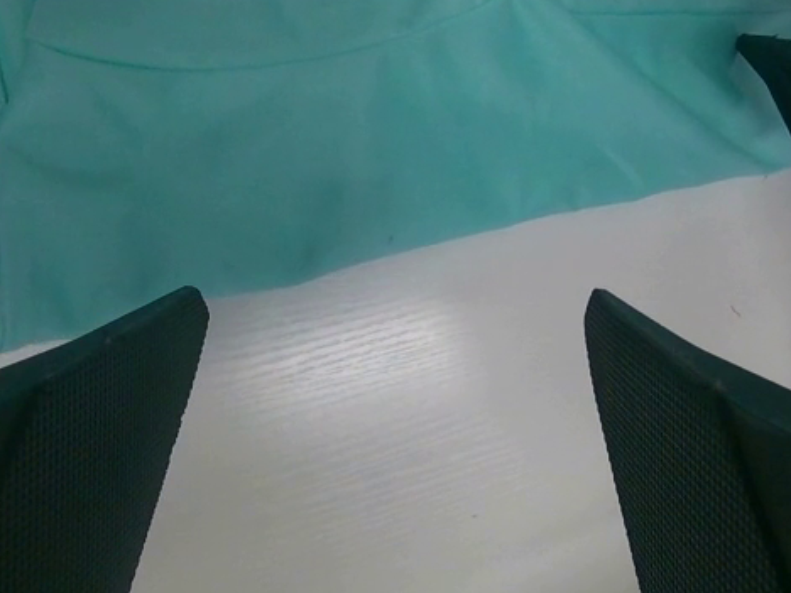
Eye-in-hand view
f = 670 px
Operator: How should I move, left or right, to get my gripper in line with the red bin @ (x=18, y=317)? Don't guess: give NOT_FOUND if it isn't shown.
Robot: NOT_FOUND
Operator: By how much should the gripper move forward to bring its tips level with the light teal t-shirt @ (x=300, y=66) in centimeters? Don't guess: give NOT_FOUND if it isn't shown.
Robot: About 12.2 cm
